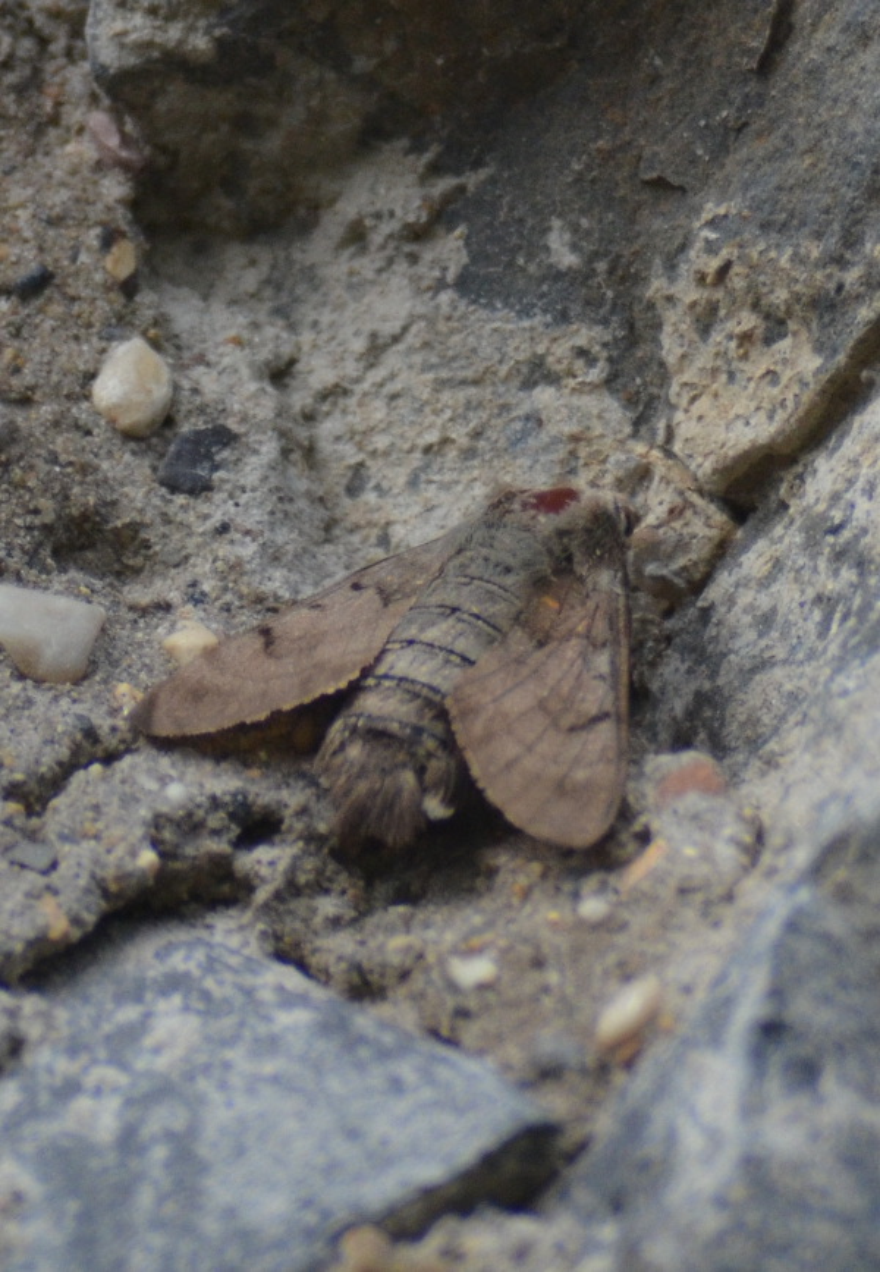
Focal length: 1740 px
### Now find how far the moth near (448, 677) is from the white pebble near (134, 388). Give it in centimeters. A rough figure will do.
About 3 centimetres.

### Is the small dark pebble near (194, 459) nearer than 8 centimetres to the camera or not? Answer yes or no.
No.

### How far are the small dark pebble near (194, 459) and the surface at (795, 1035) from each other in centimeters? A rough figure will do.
About 6 centimetres.

